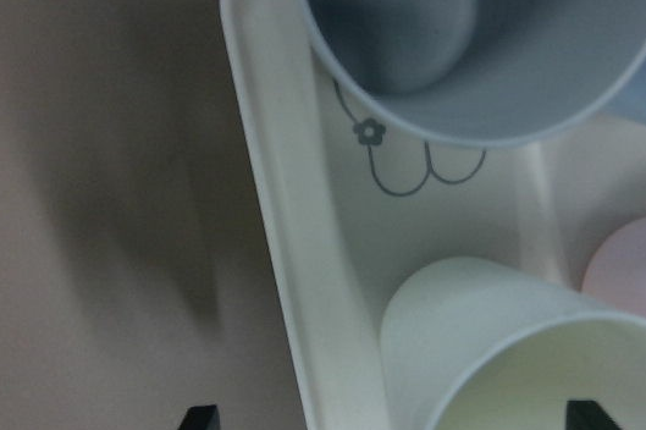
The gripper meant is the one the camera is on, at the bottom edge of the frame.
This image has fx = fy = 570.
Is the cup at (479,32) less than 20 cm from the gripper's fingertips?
yes
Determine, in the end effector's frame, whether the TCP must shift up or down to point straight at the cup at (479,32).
up
